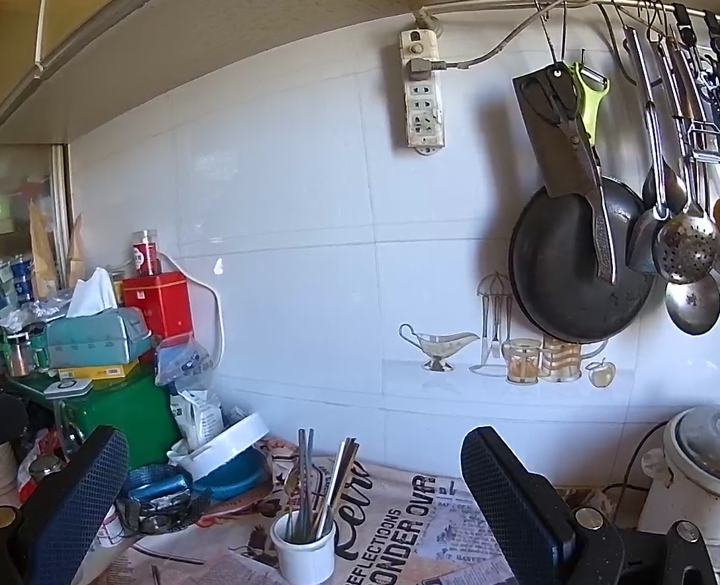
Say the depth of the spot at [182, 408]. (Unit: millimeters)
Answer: 663 millimeters.
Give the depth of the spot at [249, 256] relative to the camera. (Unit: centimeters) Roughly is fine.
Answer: 75 centimeters.
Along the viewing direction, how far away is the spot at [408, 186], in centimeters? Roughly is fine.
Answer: 63 centimeters.
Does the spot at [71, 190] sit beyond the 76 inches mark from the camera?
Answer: No.
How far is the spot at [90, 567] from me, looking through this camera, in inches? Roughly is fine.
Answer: 18 inches.
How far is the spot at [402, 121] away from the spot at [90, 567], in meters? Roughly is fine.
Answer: 0.90 meters.
